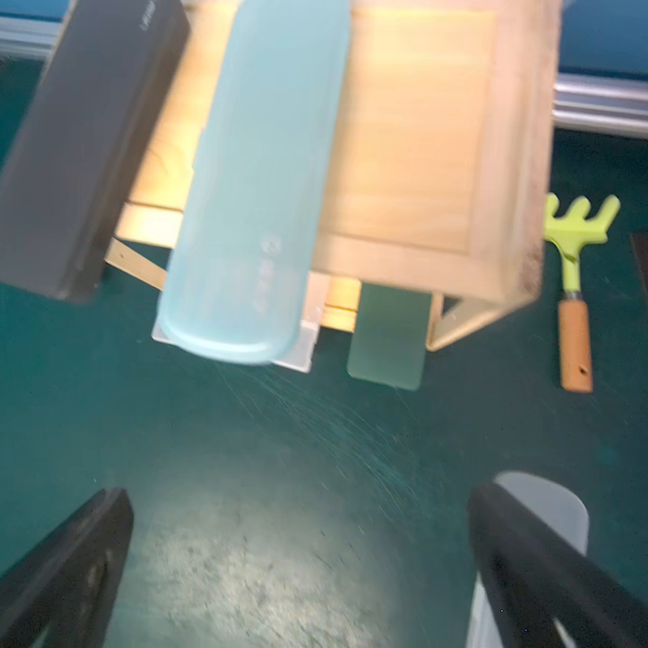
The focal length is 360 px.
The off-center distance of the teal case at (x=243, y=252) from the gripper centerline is 2.7cm to the left.
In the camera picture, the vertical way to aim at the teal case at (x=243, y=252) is up.
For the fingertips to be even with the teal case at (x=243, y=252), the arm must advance 12.2cm.
